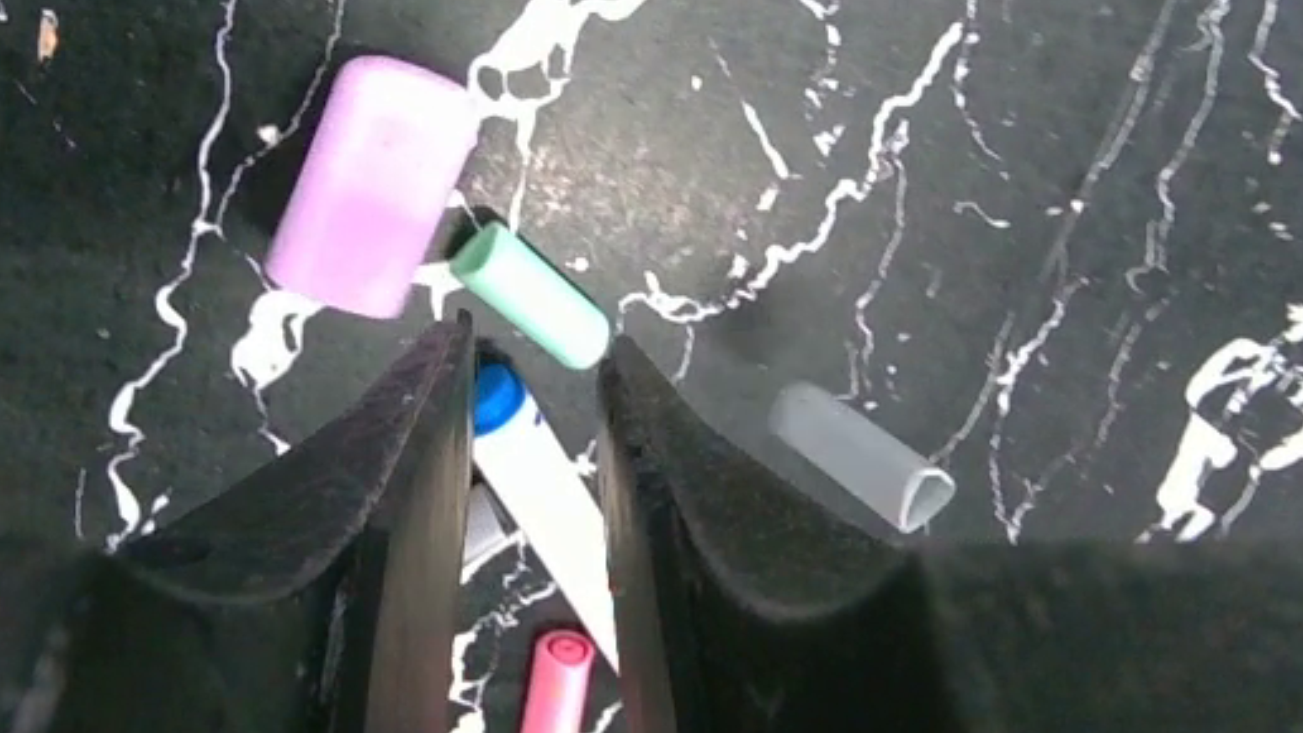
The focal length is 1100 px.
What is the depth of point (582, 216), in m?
0.200
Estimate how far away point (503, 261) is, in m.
0.191
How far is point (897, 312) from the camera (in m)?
0.224
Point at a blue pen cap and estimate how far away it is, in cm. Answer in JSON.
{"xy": [501, 390], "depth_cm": 19.7}
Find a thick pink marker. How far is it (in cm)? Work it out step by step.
Location: (397, 117)
Endpoints: (327, 305), (422, 68)
Apparent size = √((422 − 327)² + (305 − 68)²) = 255 px
Real size ≈ 4.1 cm
Distance = focal length × real size ÷ apparent size = 1100 × 4.1 ÷ 255 = 17.7 cm
